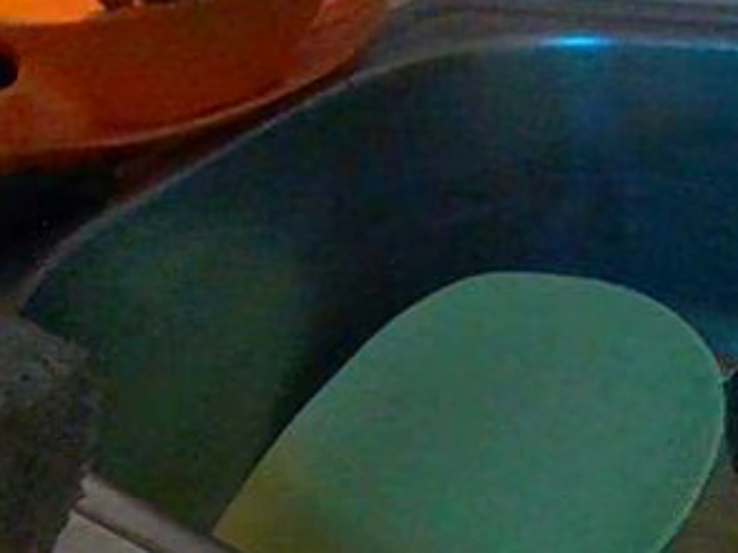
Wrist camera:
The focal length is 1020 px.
Query: Distance of the surface at 473,164 from the lens (inches)? Format: JSON
Result: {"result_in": 19.9}
Query: 8.5 inches — is the surface at 535,204 closer than that to the camera? Format: JSON
Result: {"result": false}
Query: The surface at 608,134 vs the surface at 111,106: is the first one nearer the camera? Format: JSON
Result: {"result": false}
Query: Which has the larger distance to the camera, the surface at 540,172 or the surface at 299,488? Format: JSON
Result: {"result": "surface at 540,172"}
Query: What depth does the camera see the surface at 422,408 at (inches)? Format: JSON
Result: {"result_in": 16.3}
Query: How far from the surface at 299,488 is the surface at 473,164 (inches)? Format: JSON
Result: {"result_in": 7.3}
